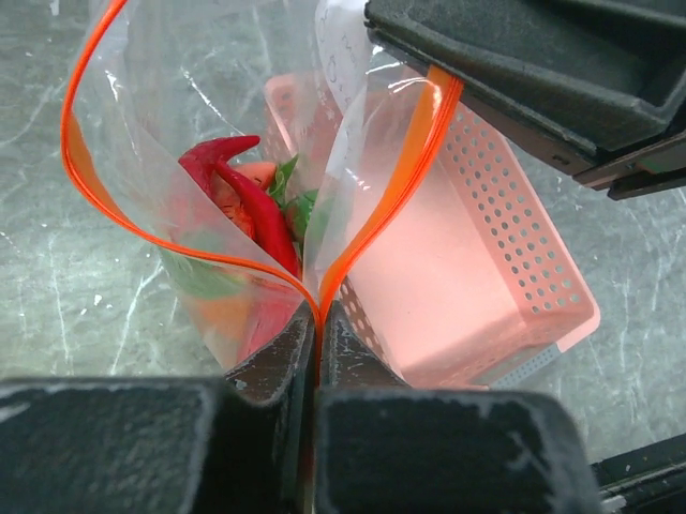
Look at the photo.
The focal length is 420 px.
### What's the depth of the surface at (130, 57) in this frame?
38.7 cm

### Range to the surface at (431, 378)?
37.9 cm

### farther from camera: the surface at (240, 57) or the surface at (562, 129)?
The surface at (240, 57)

